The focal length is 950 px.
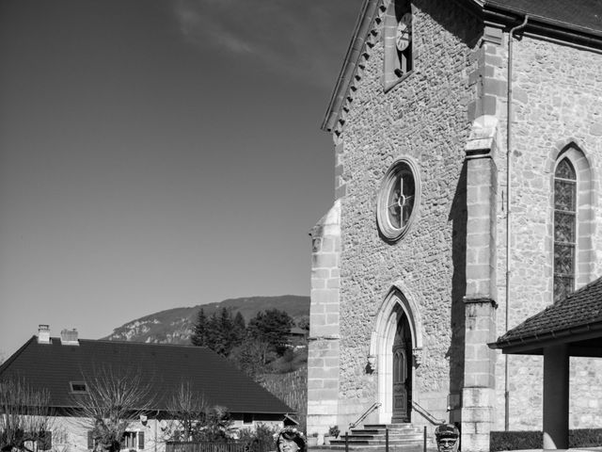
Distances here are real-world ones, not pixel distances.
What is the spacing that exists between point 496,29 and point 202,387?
29.9 metres

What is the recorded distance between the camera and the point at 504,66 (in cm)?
2173

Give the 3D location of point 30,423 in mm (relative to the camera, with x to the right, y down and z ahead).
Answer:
(-10184, 7421, 35781)

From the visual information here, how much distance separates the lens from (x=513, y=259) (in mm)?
21188

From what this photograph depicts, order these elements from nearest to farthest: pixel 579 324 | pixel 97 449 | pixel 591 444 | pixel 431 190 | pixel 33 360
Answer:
pixel 579 324
pixel 591 444
pixel 431 190
pixel 97 449
pixel 33 360

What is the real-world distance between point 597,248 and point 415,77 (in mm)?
6302

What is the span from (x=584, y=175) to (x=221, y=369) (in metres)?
30.3

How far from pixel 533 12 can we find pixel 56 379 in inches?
1206

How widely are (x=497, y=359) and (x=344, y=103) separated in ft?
33.4

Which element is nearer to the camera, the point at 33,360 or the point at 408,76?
the point at 408,76

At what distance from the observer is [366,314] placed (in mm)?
25438

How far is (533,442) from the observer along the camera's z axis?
1922cm

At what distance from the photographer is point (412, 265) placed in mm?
23750

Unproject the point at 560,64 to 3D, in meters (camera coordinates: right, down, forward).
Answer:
(6.12, -3.81, 22.42)

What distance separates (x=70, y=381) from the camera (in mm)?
44688

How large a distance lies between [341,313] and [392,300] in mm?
2448

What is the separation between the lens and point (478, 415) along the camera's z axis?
64.3 feet

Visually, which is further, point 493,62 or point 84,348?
point 84,348

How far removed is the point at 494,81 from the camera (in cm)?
2164

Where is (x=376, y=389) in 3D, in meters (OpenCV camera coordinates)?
(1.96, 4.22, 24.59)

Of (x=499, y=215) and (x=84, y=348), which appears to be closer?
(x=499, y=215)

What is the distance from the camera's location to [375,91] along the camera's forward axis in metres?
26.5

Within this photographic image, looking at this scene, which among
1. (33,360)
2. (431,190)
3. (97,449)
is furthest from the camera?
(33,360)
